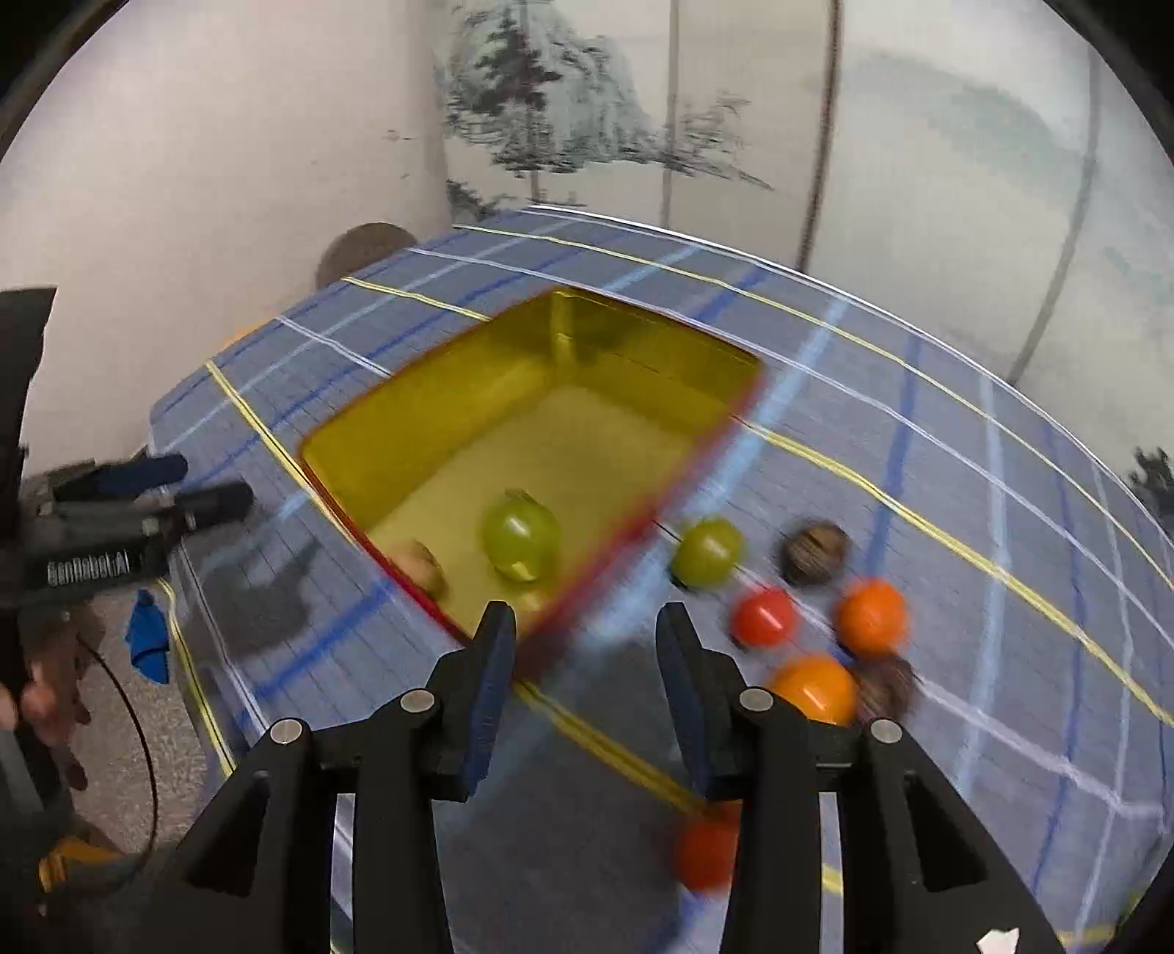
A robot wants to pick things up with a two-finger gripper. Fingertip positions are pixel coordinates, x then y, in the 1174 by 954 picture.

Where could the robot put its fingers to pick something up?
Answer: [[760, 567], [858, 560]]

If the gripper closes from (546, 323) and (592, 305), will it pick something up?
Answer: No

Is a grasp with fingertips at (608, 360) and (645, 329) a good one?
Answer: Yes

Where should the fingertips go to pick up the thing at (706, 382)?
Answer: [[644, 484], [710, 525]]

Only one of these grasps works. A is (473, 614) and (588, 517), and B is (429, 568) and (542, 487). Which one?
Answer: A

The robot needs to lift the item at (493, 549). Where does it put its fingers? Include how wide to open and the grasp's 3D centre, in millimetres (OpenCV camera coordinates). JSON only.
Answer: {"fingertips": [[465, 566], [581, 540]], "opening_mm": 59, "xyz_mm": [-29, 27, 219]}

